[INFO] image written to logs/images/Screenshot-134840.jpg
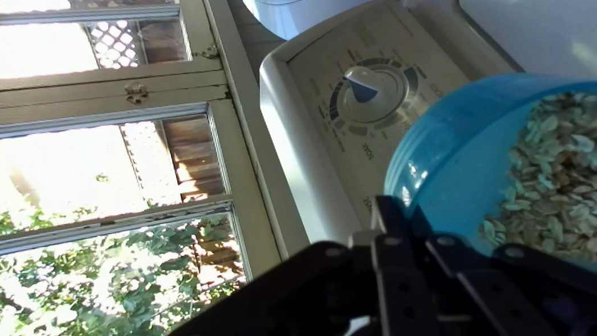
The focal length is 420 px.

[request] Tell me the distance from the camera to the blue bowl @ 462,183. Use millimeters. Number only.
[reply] 195
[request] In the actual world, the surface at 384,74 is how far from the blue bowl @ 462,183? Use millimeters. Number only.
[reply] 239
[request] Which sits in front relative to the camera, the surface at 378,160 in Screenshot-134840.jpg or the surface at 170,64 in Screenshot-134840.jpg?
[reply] surface at 378,160 in Screenshot-134840.jpg
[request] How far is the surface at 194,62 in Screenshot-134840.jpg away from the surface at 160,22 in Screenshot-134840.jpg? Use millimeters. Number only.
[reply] 218
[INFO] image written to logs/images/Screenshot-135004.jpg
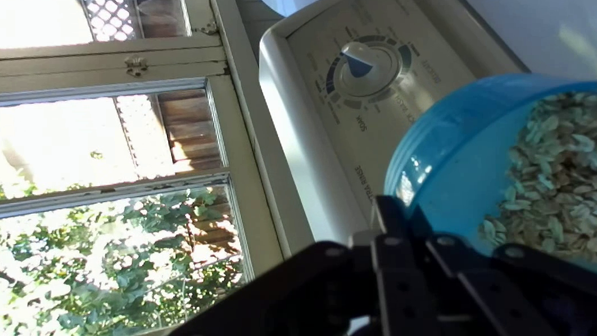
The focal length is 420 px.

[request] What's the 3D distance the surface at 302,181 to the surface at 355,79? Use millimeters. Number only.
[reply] 118
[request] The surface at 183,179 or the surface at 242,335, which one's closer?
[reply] surface at 242,335
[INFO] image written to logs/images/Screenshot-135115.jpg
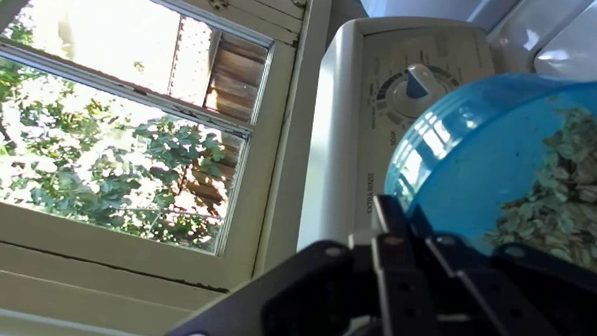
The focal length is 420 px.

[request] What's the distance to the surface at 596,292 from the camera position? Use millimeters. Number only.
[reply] 98
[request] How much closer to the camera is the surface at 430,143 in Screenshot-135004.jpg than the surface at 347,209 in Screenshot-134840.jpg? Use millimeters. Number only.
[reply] 205
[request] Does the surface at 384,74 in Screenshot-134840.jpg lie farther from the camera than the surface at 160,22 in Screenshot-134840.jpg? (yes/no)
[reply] No.
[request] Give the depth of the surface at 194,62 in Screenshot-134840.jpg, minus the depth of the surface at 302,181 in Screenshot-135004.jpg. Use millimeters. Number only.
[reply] 471
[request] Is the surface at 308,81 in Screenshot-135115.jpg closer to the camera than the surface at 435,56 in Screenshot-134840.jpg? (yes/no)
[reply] No.
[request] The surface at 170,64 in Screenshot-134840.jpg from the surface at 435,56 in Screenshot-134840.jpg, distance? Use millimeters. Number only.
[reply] 628
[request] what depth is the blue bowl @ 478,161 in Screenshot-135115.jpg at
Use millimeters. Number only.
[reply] 189
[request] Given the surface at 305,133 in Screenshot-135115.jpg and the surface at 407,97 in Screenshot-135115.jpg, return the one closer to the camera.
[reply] surface at 407,97 in Screenshot-135115.jpg
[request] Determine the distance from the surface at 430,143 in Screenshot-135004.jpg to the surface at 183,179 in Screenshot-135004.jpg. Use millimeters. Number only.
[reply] 574
